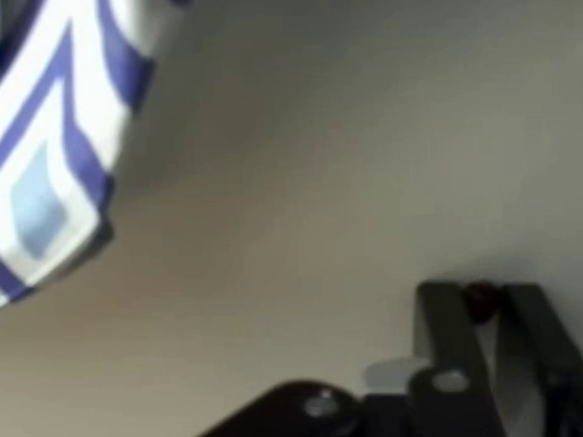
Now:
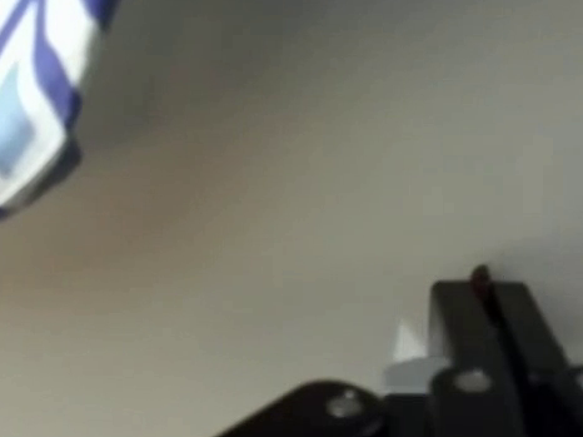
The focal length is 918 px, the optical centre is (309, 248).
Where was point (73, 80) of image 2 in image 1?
[106, 165]
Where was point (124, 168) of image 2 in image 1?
[145, 217]
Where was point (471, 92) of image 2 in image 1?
[498, 134]
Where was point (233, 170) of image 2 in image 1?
[256, 217]
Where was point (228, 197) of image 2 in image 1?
[251, 242]
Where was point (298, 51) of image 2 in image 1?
[322, 100]
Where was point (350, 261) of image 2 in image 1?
[376, 299]
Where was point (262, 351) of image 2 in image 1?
hidden
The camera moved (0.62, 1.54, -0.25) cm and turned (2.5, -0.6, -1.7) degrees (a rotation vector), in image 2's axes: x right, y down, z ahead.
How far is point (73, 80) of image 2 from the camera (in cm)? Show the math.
Match in image 1: (106, 165)
Lens distortion: small
Corrected for the turn = (106, 165) rotated by (-2.5, 0.6, 1.7) degrees = (119, 200)
Parallax in y = 200 − 80 = 120 px
Pixels from centre = 200 − 248 = -48 px
Depth = (focal length × move down − pixels from centre × move ahead) ÷ parallax = (918 × 1.54 − (-48) × (-0.25)) ÷ 120 = (1413.72 − 12) ÷ 120 = 1401.72 ÷ 120 = 11.7 cm
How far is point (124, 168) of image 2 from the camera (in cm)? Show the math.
Match in image 1: (145, 217)
Lens distortion: small
Corrected for the turn = (145, 217) rotated by (-2.5, 0.6, 1.7) degrees = (155, 252)
Parallax in y = 252 − 168 = 84 px
Pixels from centre = 252 − 248 = 4 px
Depth = (focal length × move down − pixels from centre × move ahead) ÷ parallax = (918 × 1.54 − 4 × (-0.25)) ÷ 84 = (1413.72 − (-1)) ÷ 84 = 1414.72 ÷ 84 = 16.8 cm
